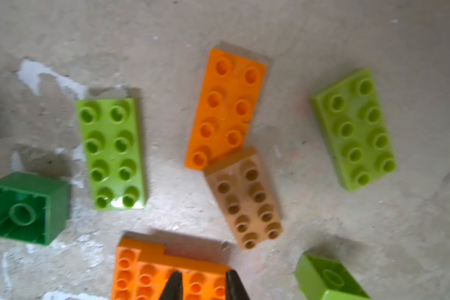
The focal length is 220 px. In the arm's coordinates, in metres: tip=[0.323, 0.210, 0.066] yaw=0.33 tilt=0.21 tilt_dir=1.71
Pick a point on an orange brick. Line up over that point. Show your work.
Orange brick: at (234, 75)
Spot straight below the gripper: (200, 216)
Error right in the image ≈ 0.018 m
Error up in the image ≈ 0.086 m
Image right, in the arm's axes = (cos(yaw), sin(yaw)) = (cos(0.33), sin(0.33)) = (0.946, 0.324)
Image up, in the arm's axes = (-sin(yaw), cos(yaw)) = (-0.324, 0.946)
Move = error right × image right + error up × image up = 0.018 × (0.946, 0.324) + 0.086 × (-0.324, 0.946) = (-0.011, 0.087) m
Target = tip + move = (0.323, 0.210) + (-0.011, 0.087) = (0.312, 0.297) m
Distance to move = √((-0.011)² + 0.087²) = 0.088 m
Already lined up (within 0.02 m)? 0.088 ≥ 0.02, so no
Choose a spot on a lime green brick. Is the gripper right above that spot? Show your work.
Lime green brick: at (347, 109)
Spot straight below the gripper: (200, 216)
Error right in the image ≈ 0.084 m
Error up in the image ≈ 0.069 m
Image right, in the arm's axes = (cos(yaw), sin(yaw)) = (cos(0.33), sin(0.33)) = (0.946, 0.324)
Image up, in the arm's axes = (-sin(yaw), cos(yaw)) = (-0.324, 0.946)
Move = error right × image right + error up × image up = 0.084 × (0.946, 0.324) + 0.069 × (-0.324, 0.946) = (0.057, 0.092) m
Target = tip + move = (0.323, 0.210) + (0.057, 0.092) = (0.380, 0.302) m
Distance to move = √(0.057² + 0.092²) = 0.108 m
Lined up (within 0.02 m)? 0.108 ≥ 0.02, so no
